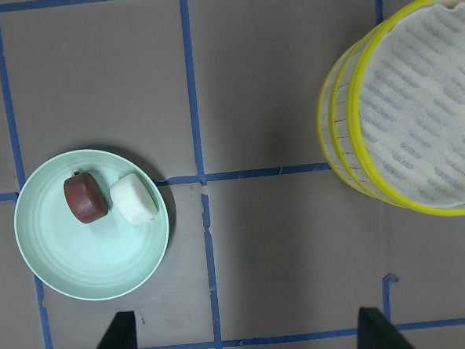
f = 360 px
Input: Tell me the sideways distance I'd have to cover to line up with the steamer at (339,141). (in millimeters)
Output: Right: 120 millimeters.
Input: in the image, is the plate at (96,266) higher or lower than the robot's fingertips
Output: Higher.
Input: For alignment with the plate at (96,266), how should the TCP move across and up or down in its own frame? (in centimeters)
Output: Left: 18 centimeters, down: 8 centimeters.
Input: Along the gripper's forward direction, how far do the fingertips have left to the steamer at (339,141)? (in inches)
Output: 10 inches.
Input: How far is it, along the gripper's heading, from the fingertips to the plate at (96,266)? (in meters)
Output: 0.33 meters.
